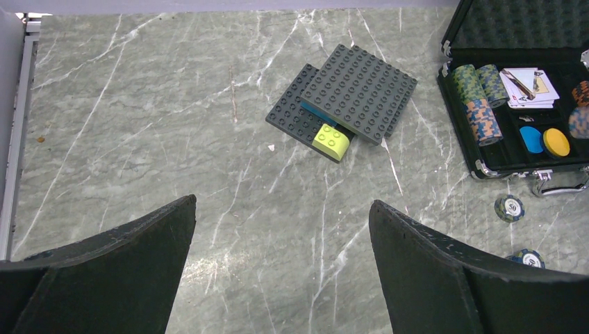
Looking at the spot at pixel [53, 40] and the spot at pixel [187, 236], the camera sits closer to the spot at pixel [187, 236].
The actual distance between the spot at pixel [394, 285] and the spot at pixel [342, 170] is close to 33.9 cm.
The camera is separated from the spot at pixel [551, 170] by 45.6 cm.
